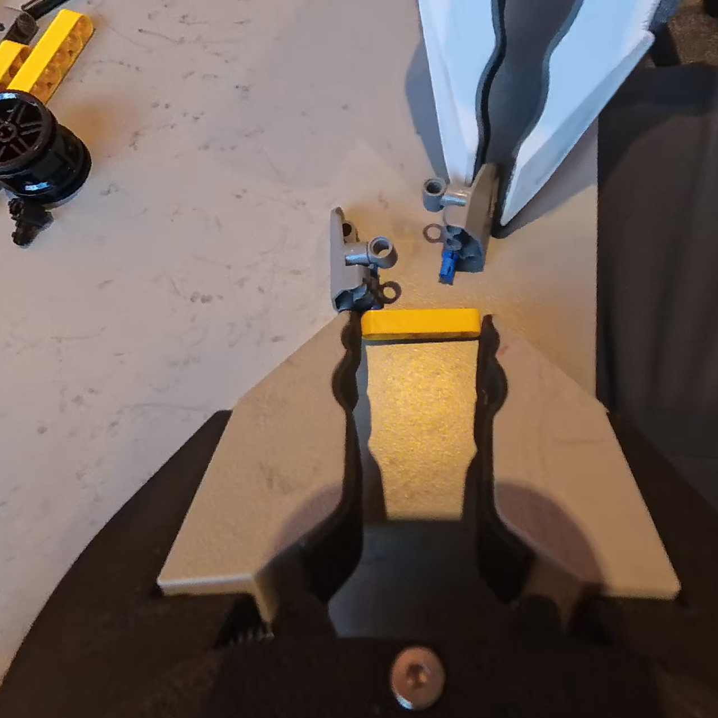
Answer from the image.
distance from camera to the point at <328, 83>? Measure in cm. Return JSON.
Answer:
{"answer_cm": 18.1}
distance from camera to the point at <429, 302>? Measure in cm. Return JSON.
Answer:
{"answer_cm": 15.5}
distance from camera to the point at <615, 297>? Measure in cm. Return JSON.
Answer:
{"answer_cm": 23.8}
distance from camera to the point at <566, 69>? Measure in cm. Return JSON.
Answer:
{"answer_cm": 11.9}
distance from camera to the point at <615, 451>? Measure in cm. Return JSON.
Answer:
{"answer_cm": 7.8}
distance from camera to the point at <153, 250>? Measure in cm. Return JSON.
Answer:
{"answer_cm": 17.3}
